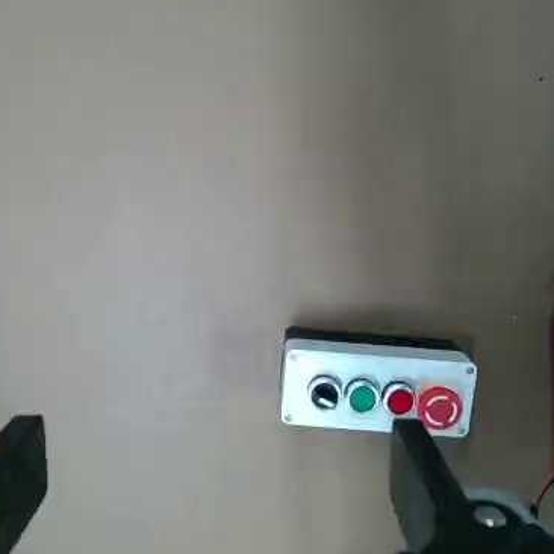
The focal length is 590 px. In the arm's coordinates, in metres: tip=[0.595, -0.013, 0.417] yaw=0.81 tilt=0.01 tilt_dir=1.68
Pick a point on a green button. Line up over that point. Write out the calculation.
Green button: at (364, 398)
Where the gripper would land: (249, 238)
Gap right in the image ≈ 0.101 m
Gap up in the image ≈ -0.133 m
Image right, in the arm's axes = (cos(yaw), sin(yaw)) = (cos(0.81), sin(0.81)) = (0.689, 0.724)
Image up, in the arm's axes = (-sin(yaw), cos(yaw)) = (-0.724, 0.689)
Move = gap right × image right + gap up × image up = 0.101 × (0.689, 0.724) + (-0.133) × (-0.724, 0.689) = (0.166, -0.019) m
Target = tip + move = (0.595, -0.013) + (0.166, -0.019) = (0.761, -0.032) m
Length of the move = √(0.166² + (-0.019)²) = 0.167 m
Already lined up (within 0.02 m)? 0.167 ≥ 0.02, so no
